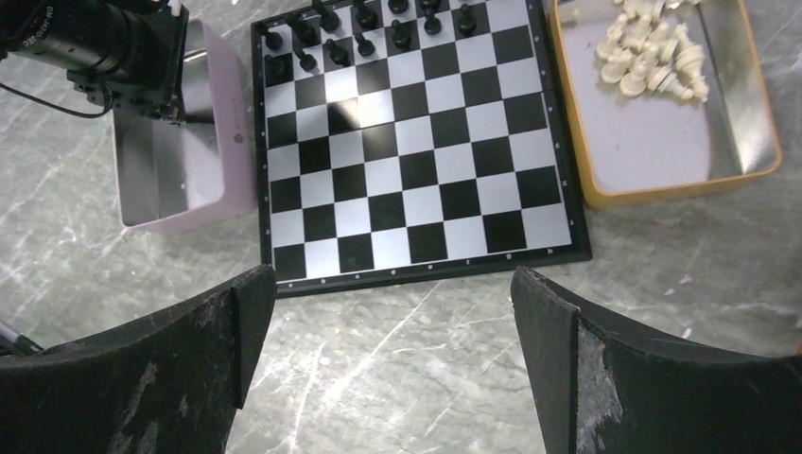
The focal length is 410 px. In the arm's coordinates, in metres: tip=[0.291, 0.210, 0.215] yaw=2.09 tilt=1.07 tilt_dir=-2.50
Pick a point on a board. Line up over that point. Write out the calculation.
Board: pixel (419, 184)
Where the gripper would land: (458, 291)
Error right in the picture ≈ -0.029 m
Error up in the picture ≈ 0.089 m
Picture right, in the arm's axes = (cos(yaw), sin(yaw)) = (cos(2.09), sin(2.09)) = (-0.496, 0.868)
Picture up, in the arm's axes = (-sin(yaw), cos(yaw)) = (-0.868, -0.496)
Move = error right · picture right + error up · picture up = -0.029 · (-0.496, 0.868) + 0.089 · (-0.868, -0.496) = (-0.063, -0.069) m
New position = tip + move = (0.291, 0.210) + (-0.063, -0.069) = (0.228, 0.141) m
Length of the move = √((-0.063)² + (-0.069)²) = 0.093 m
Already lined up (within 0.02 m)? 0.093 ≥ 0.02, so no
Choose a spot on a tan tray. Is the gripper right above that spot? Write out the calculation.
Tan tray: pixel (661, 148)
Where the gripper would land: (458, 291)
Error right in the picture ≈ 0.166 m
Error up in the picture ≈ 0.110 m
Picture right, in the arm's axes = (cos(yaw), sin(yaw)) = (cos(2.09), sin(2.09)) = (-0.496, 0.868)
Picture up, in the arm's axes = (-sin(yaw), cos(yaw)) = (-0.868, -0.496)
Move = error right · picture right + error up · picture up = 0.166 · (-0.496, 0.868) + 0.110 · (-0.868, -0.496) = (-0.178, 0.090) m
New position = tip + move = (0.291, 0.210) + (-0.178, 0.090) = (0.113, 0.300) m
Length of the move = √((-0.178)² + 0.090²) = 0.199 m
Lined up (within 0.02 m)? 0.199 ≥ 0.02, so no
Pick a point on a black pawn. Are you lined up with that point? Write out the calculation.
Black pawn: pixel (366, 47)
Where the gripper would land: (458, 291)
Error right in the picture ≈ -0.077 m
Error up in the picture ≈ 0.222 m
Picture right, in the arm's axes = (cos(yaw), sin(yaw)) = (cos(2.09), sin(2.09)) = (-0.496, 0.868)
Picture up, in the arm's axes = (-sin(yaw), cos(yaw)) = (-0.868, -0.496)
Move = error right · picture right + error up · picture up = -0.077 · (-0.496, 0.868) + 0.222 · (-0.868, -0.496) = (-0.155, -0.177) m
New position = tip + move = (0.291, 0.210) + (-0.155, -0.177) = (0.136, 0.033) m
Length of the move = √((-0.155)² + (-0.177)²) = 0.235 m
Lined up (within 0.02 m)? 0.235 ≥ 0.02, so no
